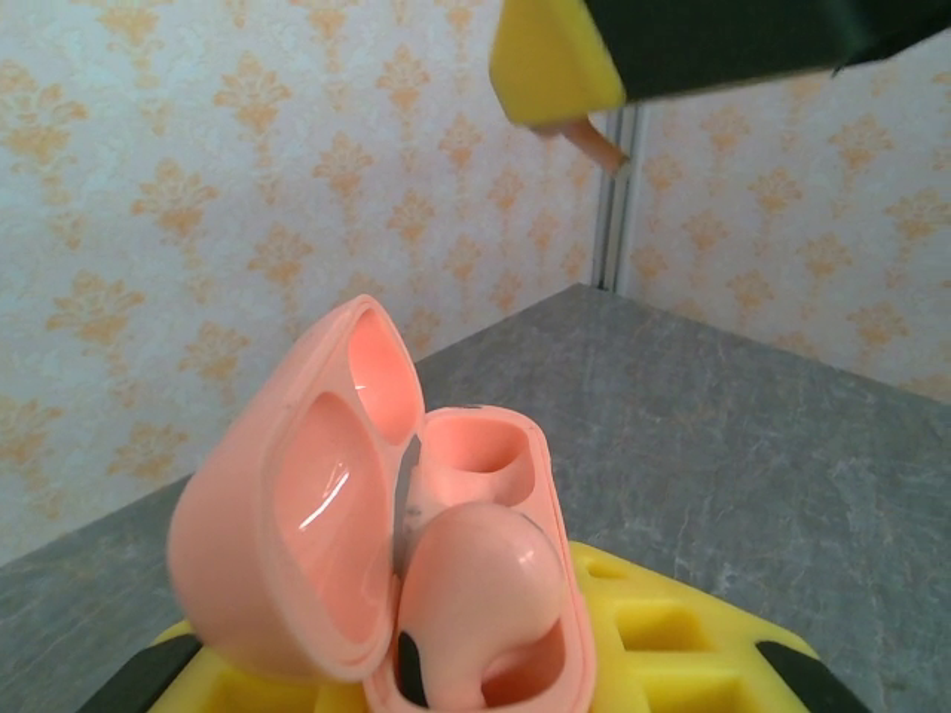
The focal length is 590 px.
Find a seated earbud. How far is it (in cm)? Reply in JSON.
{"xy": [483, 585], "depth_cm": 5.8}
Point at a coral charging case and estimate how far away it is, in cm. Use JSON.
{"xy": [286, 583], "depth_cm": 5.0}
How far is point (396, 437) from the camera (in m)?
0.084
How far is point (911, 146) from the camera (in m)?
0.567
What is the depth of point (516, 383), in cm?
61.0
